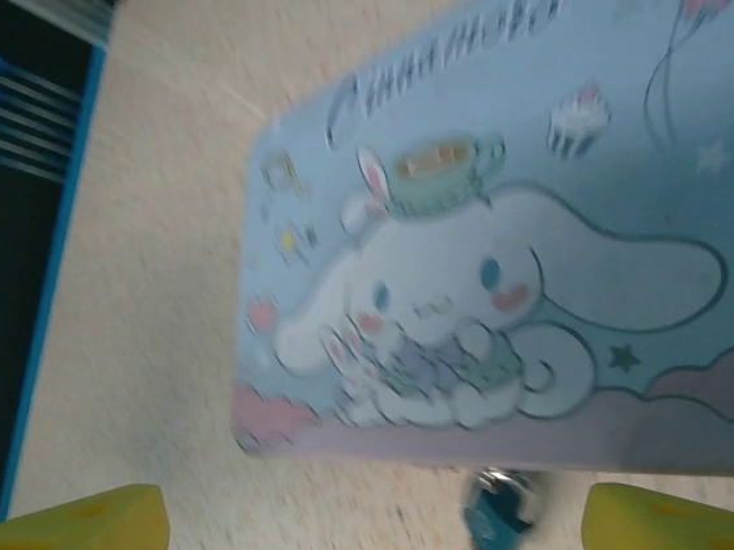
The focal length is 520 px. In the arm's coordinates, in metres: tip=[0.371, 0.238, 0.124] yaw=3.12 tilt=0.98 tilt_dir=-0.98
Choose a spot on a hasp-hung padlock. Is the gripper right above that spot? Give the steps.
Hasp-hung padlock: at (502, 503)
Spot straight below the gripper: (473, 501)
Error right in the image ≈ -0.024 m (measured in the arm's xy plane; from this camera angle, the point appears right of the landing spot)
Error up in the image ≈ -0.004 m
Image right, in the arm's axes = (cos(yaw), sin(yaw)) = (cos(3.12), sin(3.12)) = (-1.000, 0.022)
Image up, in the arm's axes = (-sin(yaw), cos(yaw)) = (-0.022, -1.000)
Move = error right × image right + error up × image up = -0.024 × (-1.000, 0.022) + (-0.004) × (-0.022, -1.000) = (0.024, 0.003) m
Target = tip + move = (0.371, 0.238) + (0.024, 0.003) = (0.395, 0.241) m
Distance to move = √(0.024² + 0.003²) = 0.024 m
Lined up (within 0.02 m)? 0.024 ≥ 0.02, so no
